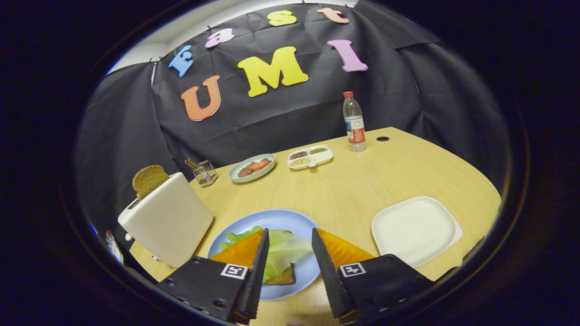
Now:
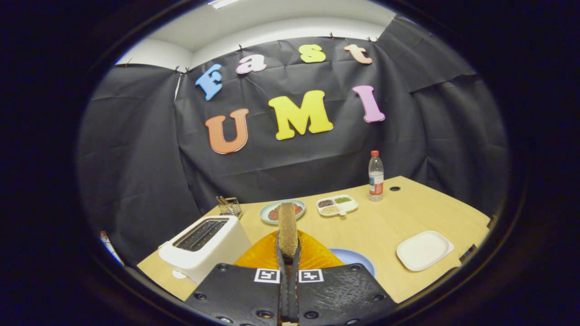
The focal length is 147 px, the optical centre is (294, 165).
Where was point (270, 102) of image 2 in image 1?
[239, 64]
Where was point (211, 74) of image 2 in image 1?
[182, 54]
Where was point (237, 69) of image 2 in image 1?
[206, 44]
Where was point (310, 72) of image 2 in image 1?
[280, 33]
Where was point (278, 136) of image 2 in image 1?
[250, 94]
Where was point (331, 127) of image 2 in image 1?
[305, 78]
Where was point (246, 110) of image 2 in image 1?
[217, 76]
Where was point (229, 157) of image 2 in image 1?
[206, 122]
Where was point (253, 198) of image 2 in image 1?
[232, 159]
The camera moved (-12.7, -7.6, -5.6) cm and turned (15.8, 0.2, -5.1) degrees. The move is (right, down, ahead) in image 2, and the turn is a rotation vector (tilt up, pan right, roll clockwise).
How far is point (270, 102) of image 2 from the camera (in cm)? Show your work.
Same point in image 1: (239, 64)
Lens distortion: too large to triangulate
Estimated depth ≈ 87.3 cm
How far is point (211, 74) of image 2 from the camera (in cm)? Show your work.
Same point in image 1: (182, 54)
Lens distortion: too large to triangulate
Estimated depth ≈ 82.3 cm
